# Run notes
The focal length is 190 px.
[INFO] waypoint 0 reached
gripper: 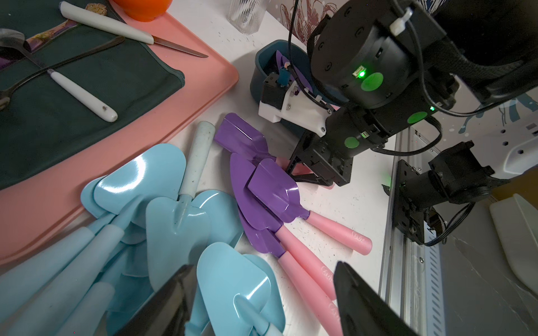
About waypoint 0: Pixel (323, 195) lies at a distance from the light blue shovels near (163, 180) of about 9.8 inches.
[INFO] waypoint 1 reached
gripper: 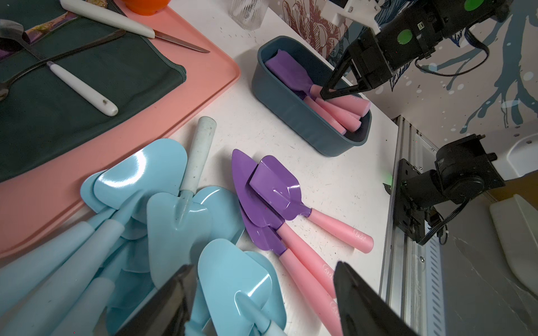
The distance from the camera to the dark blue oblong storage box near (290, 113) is 13.2 inches.
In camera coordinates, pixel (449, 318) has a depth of 12.4 inches.
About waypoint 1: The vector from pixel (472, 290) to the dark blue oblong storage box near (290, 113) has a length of 19.0 inches.
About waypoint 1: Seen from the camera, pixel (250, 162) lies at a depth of 10.3 inches.
